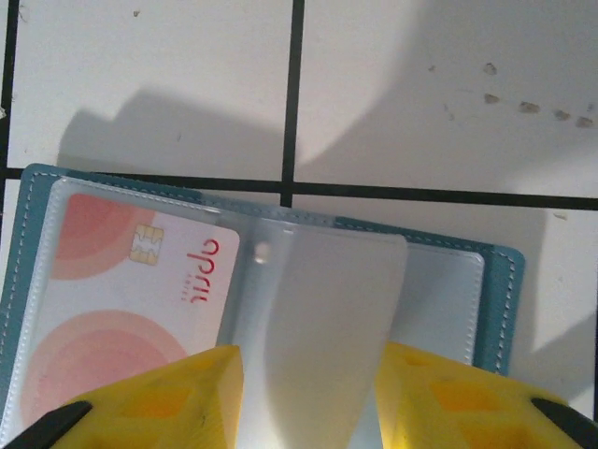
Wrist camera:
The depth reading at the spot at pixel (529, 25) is 11.6 cm.
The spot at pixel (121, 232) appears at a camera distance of 11.1 cm.
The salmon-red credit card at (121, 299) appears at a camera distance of 11.1 cm.
